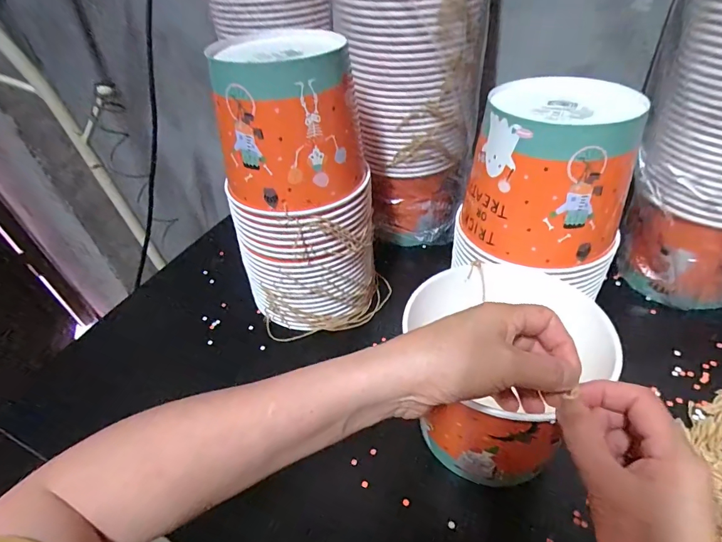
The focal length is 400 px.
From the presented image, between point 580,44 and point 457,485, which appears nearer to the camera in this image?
point 457,485

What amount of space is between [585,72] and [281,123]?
0.416 m

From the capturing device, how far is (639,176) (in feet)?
1.508

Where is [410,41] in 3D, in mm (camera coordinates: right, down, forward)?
(54, -252, 443)

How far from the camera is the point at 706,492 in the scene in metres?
0.203

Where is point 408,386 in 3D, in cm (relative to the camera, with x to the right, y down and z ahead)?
(2.6, 6.3, 22.0)

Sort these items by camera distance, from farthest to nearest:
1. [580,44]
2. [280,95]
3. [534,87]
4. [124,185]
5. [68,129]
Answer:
[124,185] → [68,129] → [580,44] → [534,87] → [280,95]

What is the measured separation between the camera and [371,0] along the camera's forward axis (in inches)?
16.82

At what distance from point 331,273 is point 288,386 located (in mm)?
237

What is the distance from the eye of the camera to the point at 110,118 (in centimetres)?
76.8

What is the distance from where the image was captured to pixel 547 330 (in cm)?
26.5

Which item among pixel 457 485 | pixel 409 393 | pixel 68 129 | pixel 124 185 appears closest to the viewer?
pixel 409 393

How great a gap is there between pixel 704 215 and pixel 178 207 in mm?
1084

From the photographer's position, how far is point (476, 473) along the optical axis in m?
0.345

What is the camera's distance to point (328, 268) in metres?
0.456

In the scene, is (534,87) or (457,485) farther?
(457,485)

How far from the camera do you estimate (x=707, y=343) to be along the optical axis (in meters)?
0.480

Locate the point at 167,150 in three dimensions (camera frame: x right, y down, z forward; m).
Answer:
(-0.456, -0.284, 0.952)

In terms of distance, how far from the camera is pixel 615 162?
13.21 inches

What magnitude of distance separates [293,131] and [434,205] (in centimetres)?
28.9

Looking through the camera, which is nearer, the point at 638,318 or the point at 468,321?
the point at 468,321

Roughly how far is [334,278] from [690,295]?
41.7 centimetres

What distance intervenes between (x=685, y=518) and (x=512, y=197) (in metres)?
0.252
